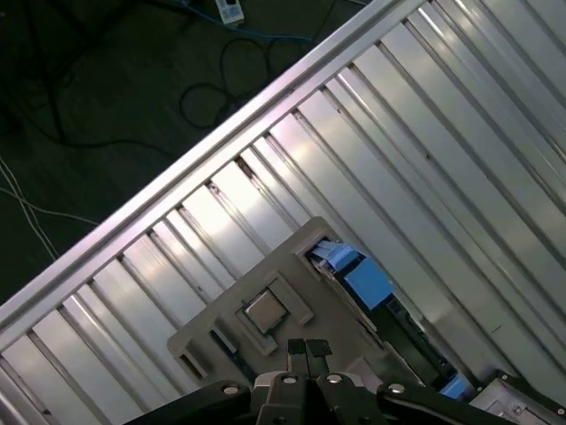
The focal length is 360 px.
From where the picture was taken, the point at x=180, y=355 is about 339 mm away.
The scene depth at the point at x=49, y=391 is 361 mm.
The point at x=33, y=117 is at a depth of 1197 mm.
From the viewpoint, the point at x=127, y=185 is farther than the point at x=16, y=341 by approximately 844 mm.
The estimated distance from the point at x=16, y=341 to the point at x=49, y=391 is 61 mm.
The camera is separated from the point at x=487, y=218 by 389 mm.
The point at x=182, y=390 appears at a camera distance of 366 mm.
